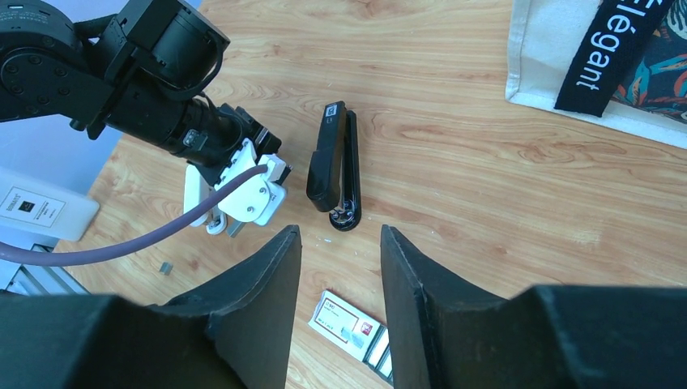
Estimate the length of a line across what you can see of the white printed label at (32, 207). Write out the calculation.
True size ≈ 4.5 cm
Edges: (28, 222), (36, 194)
Size in the image = √((36 − 28)² + (222 − 194)²) = 29 px
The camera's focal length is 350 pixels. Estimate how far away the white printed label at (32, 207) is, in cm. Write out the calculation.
Depth = focal length × true size / size in the image = 350 × 4.5 / 29 = 54.3 cm
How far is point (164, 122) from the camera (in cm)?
29.3
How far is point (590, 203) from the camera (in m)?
0.29
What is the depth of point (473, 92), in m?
0.38
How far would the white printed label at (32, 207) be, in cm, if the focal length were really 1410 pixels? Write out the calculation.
Depth = focal length × true size / size in the image = 1410 × 4.5 / 29 = 218.8 cm
